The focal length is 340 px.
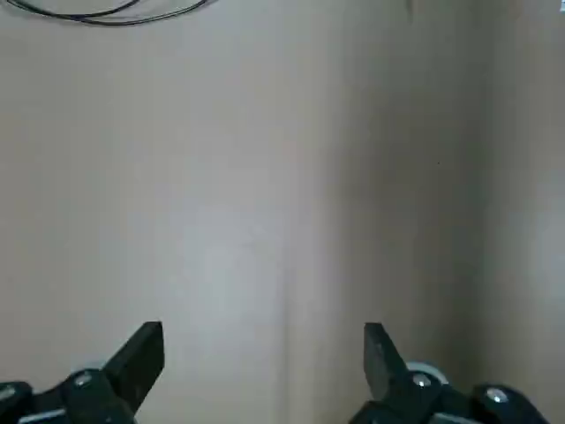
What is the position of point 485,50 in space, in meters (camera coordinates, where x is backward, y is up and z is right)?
(-0.603, 0.295, 0.359)

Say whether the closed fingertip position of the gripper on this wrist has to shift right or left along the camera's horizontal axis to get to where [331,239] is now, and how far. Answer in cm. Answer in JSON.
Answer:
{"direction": "right", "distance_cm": 9.6}

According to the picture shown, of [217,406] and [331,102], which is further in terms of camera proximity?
[217,406]

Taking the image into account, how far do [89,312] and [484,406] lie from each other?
2.332ft

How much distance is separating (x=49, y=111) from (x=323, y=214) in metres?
0.53

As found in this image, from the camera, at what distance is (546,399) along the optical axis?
65.3 centimetres

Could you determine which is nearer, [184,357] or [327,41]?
[327,41]

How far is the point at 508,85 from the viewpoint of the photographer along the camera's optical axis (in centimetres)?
60.8

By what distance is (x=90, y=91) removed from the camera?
61.4cm

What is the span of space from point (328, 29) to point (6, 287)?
76.5cm

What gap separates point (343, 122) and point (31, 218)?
1.984 ft

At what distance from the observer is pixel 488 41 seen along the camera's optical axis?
23.71 inches

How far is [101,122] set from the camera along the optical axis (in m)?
0.62

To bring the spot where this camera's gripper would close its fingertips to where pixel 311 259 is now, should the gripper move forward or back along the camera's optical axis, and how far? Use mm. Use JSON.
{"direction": "forward", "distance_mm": 479}

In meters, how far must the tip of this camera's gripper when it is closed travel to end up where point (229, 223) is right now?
0.48

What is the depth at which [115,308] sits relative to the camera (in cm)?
64.3

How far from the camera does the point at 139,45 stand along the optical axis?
0.61 meters

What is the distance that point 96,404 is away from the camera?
0.280 ft

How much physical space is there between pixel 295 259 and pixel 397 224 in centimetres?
19.9

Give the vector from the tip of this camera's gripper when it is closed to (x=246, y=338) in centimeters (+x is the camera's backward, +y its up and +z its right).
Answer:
(-49.0, -18.0, -6.2)

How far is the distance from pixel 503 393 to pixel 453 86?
64.2 cm

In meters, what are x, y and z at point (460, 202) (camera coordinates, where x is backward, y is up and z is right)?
(-0.625, 0.026, 0.323)

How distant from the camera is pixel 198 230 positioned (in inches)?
24.87

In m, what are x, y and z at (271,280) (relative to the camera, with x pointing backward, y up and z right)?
(-0.638, -0.118, -0.023)
